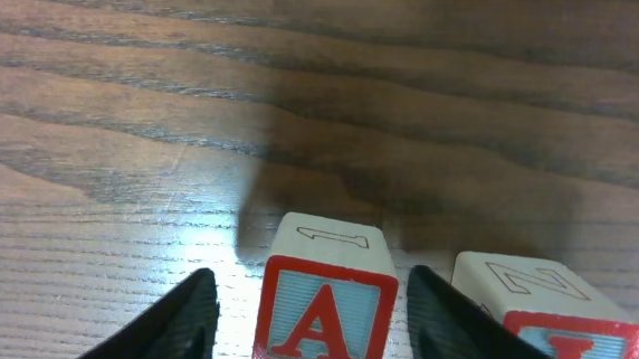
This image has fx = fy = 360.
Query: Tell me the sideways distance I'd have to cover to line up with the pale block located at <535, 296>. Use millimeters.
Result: 53 to the right
